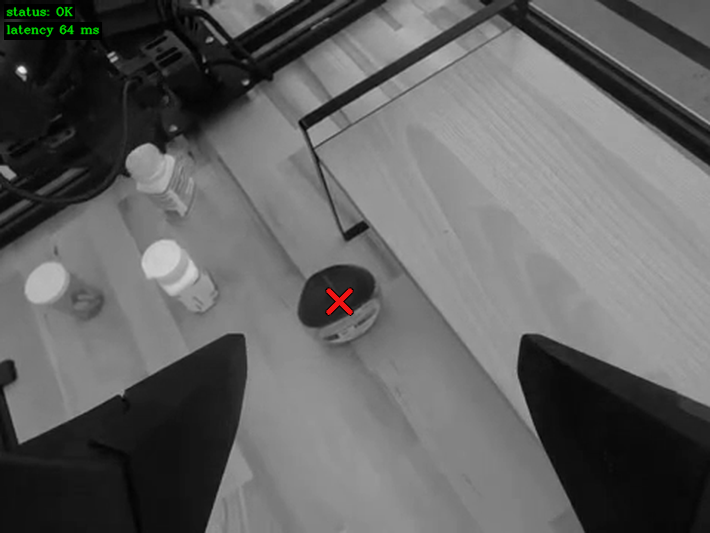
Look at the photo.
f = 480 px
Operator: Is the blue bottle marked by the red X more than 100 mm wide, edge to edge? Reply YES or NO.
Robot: NO.
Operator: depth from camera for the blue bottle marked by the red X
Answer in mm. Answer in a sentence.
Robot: From the viewpoint of this photo, the blue bottle marked by the red X is 386 mm away.
